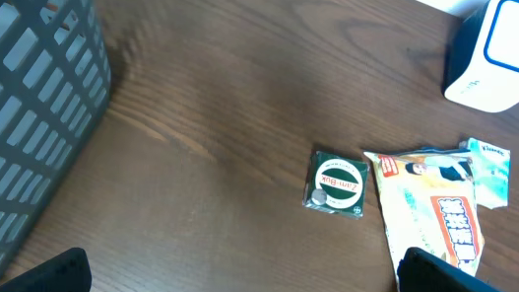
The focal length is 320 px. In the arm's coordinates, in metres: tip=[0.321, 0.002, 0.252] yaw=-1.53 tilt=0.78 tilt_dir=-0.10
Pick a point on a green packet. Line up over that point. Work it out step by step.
Green packet: at (336, 176)
Where the gripper would land: (205, 259)
Offset right in the picture ~ 0.141 m
Offset up in the picture ~ 0.090 m
Picture right, in the arm's axes = (cos(yaw), sin(yaw)) = (cos(-1.53), sin(-1.53)) = (0.041, -0.999)
Picture up, in the arm's axes = (-sin(yaw), cos(yaw)) = (0.999, 0.041)
Move = offset right * picture right + offset up * picture up = 0.141 * (0.041, -0.999) + 0.090 * (0.999, 0.041) = (0.096, -0.137) m
New position = tip + move = (0.321, 0.002) + (0.096, -0.137) = (0.417, -0.135) m
Length of the move = sqrt(0.096**2 + (-0.137)**2) = 0.167 m
Lined up before moving (within 0.02 m)? 0.167 >= 0.02, so no
